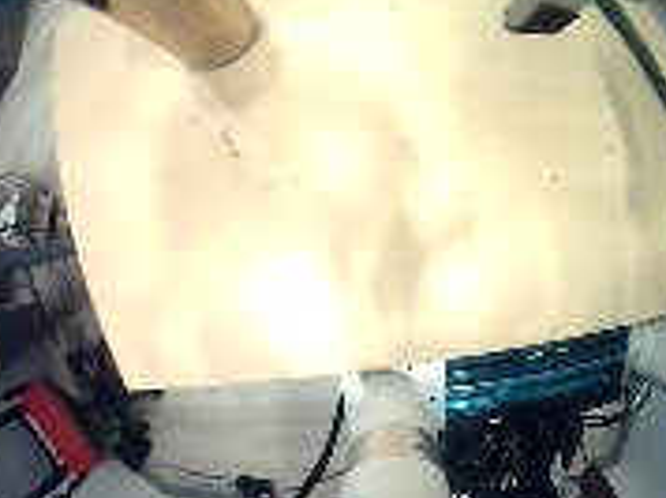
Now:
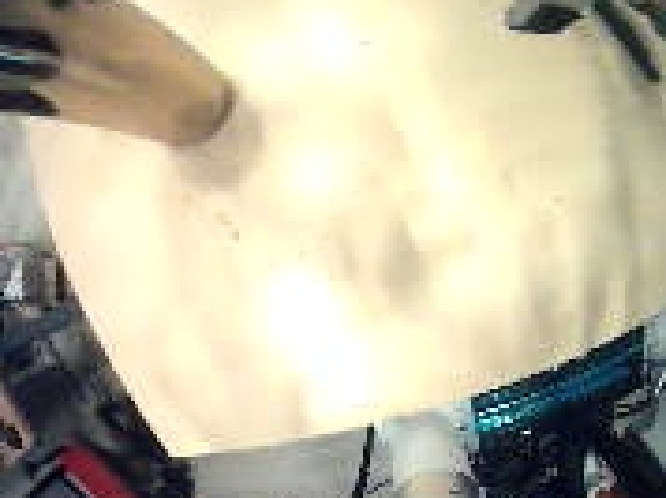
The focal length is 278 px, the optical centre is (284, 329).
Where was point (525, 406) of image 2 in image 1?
[498, 390]
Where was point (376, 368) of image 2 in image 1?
[354, 318]
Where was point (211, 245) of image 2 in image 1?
[215, 171]
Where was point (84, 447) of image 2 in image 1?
[47, 388]
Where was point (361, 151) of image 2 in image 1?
[374, 107]
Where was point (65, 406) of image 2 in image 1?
[35, 344]
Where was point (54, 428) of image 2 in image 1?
[20, 365]
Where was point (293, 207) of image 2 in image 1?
[302, 146]
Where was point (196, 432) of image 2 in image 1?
[164, 363]
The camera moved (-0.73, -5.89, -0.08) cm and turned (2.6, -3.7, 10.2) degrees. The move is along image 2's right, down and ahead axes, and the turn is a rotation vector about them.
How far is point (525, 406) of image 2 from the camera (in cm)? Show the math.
Match in image 1: (498, 390)
Lens distortion: too large to triangulate
Depth ≈ 31.5 cm
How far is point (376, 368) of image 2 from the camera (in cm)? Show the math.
Match in image 1: (354, 318)
Lens distortion: small
Without the rotation = (354, 318) rotated by (-2.6, 3.7, -10.2) degrees = (371, 316)
Parallax in y = 316 - 368 = -52 px
Pixels from centre = 316 - 329 = -13 px
Depth = (focal length * move down - pixels from centre * move ahead) / parallax = (278 * (-5.89) - (-13) * (-0.08)) / (-52) = (-1637.42 - 1.04) / (-52) = -1638.46 / (-52) = 31.5 cm
